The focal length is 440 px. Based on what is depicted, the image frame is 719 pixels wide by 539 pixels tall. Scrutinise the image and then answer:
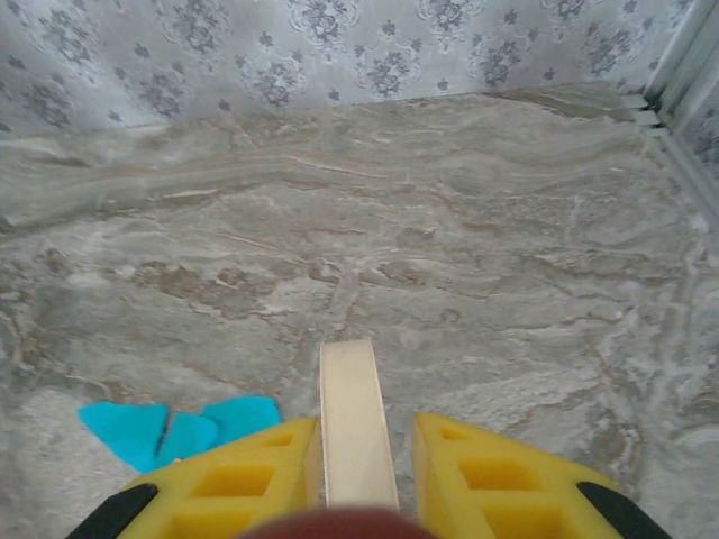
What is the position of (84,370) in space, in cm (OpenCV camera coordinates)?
(-20.1, 7.3, 31.7)

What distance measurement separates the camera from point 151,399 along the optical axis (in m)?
0.30

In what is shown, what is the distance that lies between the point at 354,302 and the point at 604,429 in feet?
0.62

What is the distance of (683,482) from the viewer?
0.26 m

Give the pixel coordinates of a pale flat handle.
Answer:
(351,410)

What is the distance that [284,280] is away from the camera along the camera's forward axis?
35.3 centimetres

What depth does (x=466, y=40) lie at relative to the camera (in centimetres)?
42.9

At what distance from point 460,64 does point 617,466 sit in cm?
38.3

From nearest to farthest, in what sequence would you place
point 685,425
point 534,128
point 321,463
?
1. point 321,463
2. point 685,425
3. point 534,128

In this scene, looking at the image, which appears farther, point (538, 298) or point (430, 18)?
point (430, 18)

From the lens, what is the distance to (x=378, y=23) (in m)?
0.41

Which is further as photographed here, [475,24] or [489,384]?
[475,24]

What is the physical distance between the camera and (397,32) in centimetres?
41.5

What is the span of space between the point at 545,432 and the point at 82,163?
481mm

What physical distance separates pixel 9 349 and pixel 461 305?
0.34m

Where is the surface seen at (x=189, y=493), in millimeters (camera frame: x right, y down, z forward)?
(-25, 33, 64)

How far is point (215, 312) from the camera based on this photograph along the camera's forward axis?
33.9cm

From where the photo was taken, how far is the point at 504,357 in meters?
0.31
